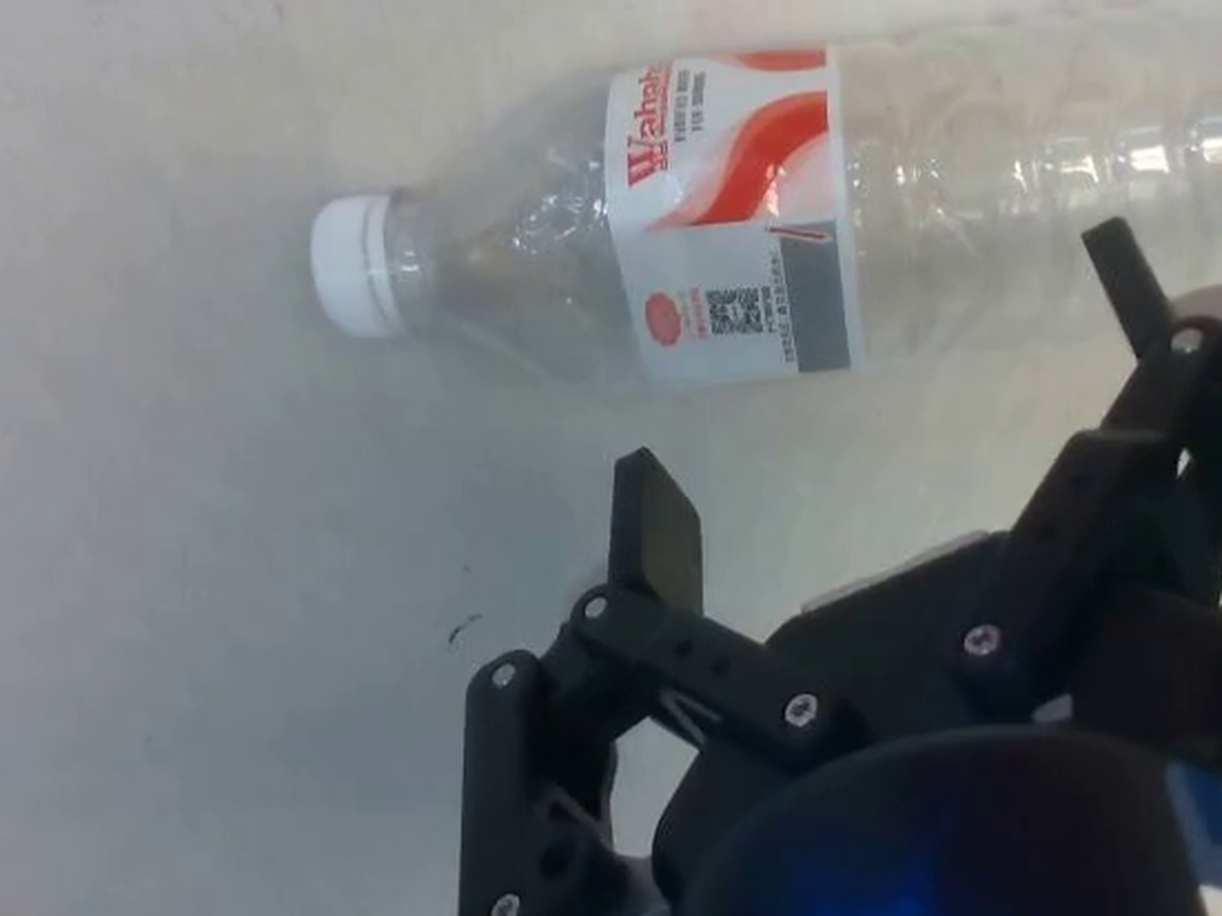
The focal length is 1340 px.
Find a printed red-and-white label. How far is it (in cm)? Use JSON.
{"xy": [726, 189], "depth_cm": 27.0}
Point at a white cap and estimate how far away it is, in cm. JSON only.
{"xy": [347, 233], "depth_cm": 30.1}
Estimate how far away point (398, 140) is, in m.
0.32
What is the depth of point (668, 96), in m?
0.28
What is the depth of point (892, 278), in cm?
27.7
